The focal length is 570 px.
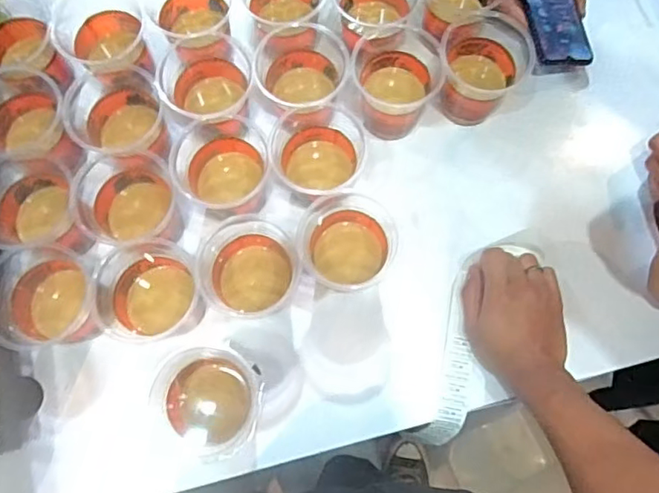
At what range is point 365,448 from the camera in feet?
4.657

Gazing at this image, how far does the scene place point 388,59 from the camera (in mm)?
594

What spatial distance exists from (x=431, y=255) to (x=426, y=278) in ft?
0.088

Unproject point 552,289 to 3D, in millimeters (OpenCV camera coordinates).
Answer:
(220, 43, 553)

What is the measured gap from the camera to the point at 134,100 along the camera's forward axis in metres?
0.591

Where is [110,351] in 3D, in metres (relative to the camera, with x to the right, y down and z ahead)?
(-0.216, 0.104, 0.570)

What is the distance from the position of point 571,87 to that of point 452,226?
23.0 centimetres

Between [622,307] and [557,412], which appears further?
[622,307]

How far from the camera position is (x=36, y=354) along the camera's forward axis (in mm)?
572

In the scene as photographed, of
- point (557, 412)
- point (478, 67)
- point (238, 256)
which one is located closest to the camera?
point (557, 412)

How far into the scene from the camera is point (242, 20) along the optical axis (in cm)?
59.5

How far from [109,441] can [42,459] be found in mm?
62

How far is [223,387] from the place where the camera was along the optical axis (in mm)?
551

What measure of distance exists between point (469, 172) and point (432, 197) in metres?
0.053

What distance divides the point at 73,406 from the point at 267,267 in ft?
0.765

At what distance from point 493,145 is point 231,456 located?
42.9 cm

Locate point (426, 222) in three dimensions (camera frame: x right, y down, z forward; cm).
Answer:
(10.5, -2.6, 60.9)

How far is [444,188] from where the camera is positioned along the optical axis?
0.622 metres

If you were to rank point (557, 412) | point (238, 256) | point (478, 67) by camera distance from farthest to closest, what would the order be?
point (478, 67) → point (238, 256) → point (557, 412)

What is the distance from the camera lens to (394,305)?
579mm

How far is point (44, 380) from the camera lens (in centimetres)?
56.6

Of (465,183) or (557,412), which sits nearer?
(557,412)

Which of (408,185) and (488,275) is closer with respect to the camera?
(488,275)
